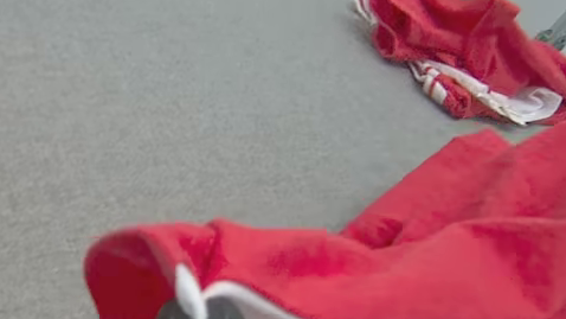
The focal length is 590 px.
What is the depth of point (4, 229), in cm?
22.5
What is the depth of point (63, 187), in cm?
24.8
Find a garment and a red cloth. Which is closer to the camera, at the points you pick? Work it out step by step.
Garment: at (494, 74), depth ≈ 43.5 cm
Red cloth: at (483, 246), depth ≈ 16.6 cm
Compare the depths: 16.6 < 43.5
Closer to the camera: red cloth
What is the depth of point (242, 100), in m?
0.335
